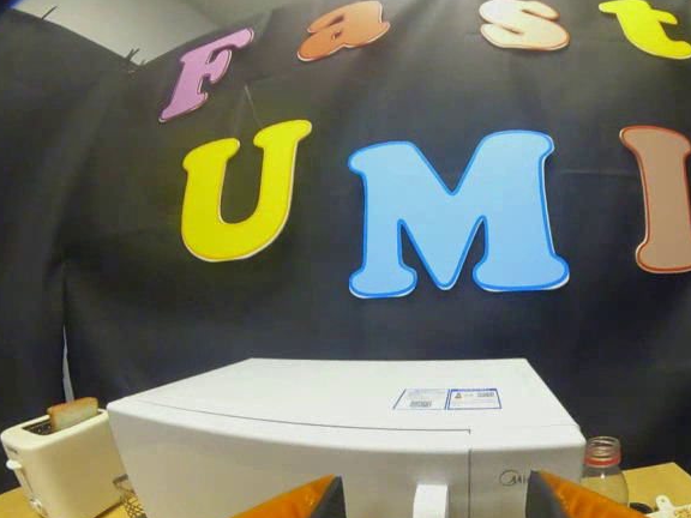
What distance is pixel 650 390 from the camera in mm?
435

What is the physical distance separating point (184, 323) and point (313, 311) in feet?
0.98

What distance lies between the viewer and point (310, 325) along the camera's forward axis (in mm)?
671

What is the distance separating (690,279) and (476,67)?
576mm

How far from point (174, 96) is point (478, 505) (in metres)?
1.20

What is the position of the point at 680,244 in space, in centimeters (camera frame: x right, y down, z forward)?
(51.5, -5.6, 45.6)

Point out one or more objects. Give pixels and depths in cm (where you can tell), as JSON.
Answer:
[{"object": "small glass bottle", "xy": [602, 468]}, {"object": "white toaster", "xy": [60, 468]}, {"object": "white microwave", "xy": [331, 443], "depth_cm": 21.3}]

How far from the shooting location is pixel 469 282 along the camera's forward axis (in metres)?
0.57

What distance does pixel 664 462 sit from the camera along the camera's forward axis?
0.40 m

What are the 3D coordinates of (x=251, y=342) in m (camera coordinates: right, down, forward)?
(-0.180, 0.169, 0.705)

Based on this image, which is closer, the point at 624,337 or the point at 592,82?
the point at 624,337

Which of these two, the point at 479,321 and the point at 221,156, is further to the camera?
the point at 221,156

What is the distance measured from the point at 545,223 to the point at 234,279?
21.95 inches

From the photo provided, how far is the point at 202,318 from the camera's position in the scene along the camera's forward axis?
0.75m

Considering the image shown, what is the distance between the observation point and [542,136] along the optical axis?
566mm

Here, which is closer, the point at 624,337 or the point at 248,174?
the point at 624,337

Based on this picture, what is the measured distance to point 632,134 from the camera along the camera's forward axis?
1.668 feet

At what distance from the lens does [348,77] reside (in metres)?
0.75
